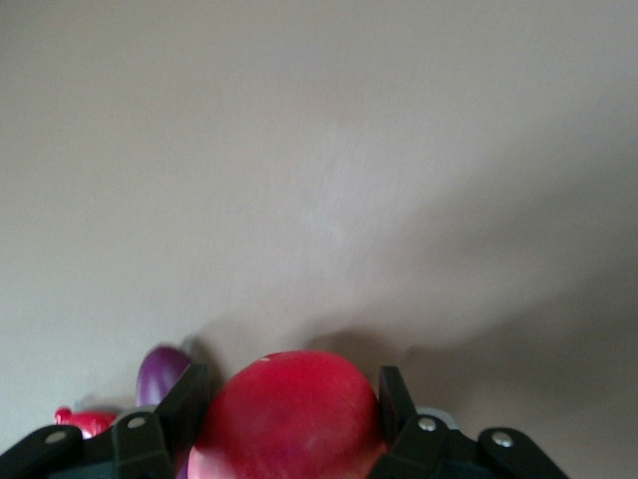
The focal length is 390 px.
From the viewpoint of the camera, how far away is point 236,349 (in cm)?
21.0

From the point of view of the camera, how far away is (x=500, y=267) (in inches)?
6.35

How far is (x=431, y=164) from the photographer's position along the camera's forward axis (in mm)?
168

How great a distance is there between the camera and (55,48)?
0.238m

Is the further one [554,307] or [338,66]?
[338,66]

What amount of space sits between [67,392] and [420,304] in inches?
9.67

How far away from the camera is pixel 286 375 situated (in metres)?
0.136

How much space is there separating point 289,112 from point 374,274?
0.291 ft

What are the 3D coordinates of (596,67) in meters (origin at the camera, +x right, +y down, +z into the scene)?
(0.104, -0.066, 0.144)

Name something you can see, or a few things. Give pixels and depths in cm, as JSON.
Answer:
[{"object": "pomegranate", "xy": [290, 413], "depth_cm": 12.3}]

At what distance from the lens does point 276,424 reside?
12.0cm

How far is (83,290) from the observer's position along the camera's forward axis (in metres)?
0.247

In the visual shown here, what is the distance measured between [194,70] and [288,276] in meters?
0.121

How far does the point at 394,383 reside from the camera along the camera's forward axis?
0.444 ft

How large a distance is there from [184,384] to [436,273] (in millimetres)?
111

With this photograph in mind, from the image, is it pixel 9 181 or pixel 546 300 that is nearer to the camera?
pixel 546 300

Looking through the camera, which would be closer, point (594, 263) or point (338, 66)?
point (594, 263)

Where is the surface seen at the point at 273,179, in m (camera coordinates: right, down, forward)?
(-0.024, -0.031, 0.194)
